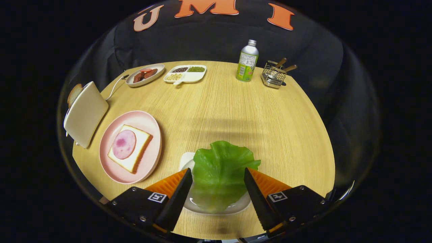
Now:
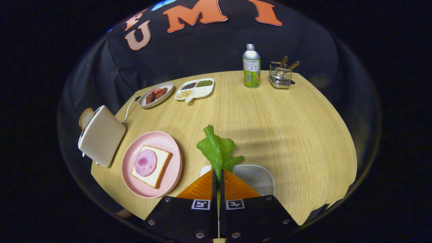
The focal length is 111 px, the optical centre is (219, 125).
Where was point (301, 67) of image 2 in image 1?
[297, 71]
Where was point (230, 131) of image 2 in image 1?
[214, 119]
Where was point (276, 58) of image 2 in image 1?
[275, 57]
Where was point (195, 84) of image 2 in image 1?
[187, 69]
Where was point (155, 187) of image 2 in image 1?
[132, 171]
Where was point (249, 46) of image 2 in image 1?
[251, 41]
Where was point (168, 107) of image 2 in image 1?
[155, 87]
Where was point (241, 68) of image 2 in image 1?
[237, 61]
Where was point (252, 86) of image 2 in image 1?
[243, 80]
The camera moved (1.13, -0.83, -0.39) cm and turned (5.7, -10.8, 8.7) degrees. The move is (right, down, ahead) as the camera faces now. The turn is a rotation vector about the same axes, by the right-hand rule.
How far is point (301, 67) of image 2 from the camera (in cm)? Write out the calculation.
In image 1: (297, 71)
Lens distortion: too large to triangulate
Depth by eye: about 47.1 cm
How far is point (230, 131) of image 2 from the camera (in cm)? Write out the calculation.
In image 1: (214, 119)
Lens distortion: small
Corrected for the turn = (214, 119) rotated by (-5.7, 10.8, -8.7) degrees = (235, 129)
Shift in x = 235 - 230 = 5 px, too small to triangulate
Depth by eye: about 27.5 cm
